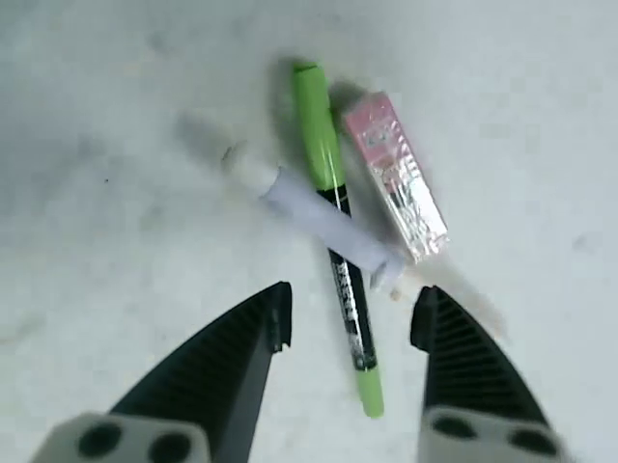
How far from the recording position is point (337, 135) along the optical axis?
157 mm

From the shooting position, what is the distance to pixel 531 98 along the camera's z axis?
16.6 centimetres

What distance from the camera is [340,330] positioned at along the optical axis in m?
0.182

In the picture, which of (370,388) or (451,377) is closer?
(451,377)

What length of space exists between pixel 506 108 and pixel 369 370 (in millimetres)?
117

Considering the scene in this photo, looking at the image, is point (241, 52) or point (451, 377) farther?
point (241, 52)

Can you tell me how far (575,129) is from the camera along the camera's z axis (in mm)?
173

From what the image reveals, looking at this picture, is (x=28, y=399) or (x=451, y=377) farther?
(x=28, y=399)

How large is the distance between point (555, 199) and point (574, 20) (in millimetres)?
68

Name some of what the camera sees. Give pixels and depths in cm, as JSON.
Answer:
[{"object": "lilac-barrelled marker", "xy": [324, 224], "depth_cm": 15.4}, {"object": "pink packet", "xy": [395, 178], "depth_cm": 15.7}, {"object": "green pen", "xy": [325, 164], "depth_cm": 15.2}]

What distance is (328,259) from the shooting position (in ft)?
0.565

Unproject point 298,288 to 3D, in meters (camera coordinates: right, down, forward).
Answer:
(-0.008, 0.023, 0.174)

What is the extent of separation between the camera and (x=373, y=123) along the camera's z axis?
5.91 inches

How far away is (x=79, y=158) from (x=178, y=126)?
0.034m

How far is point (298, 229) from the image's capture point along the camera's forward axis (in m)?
0.166

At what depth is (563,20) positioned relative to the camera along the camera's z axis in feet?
0.525

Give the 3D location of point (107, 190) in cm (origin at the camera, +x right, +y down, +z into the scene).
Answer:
(-7.2, -1.4, 15.0)

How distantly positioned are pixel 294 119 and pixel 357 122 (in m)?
0.022
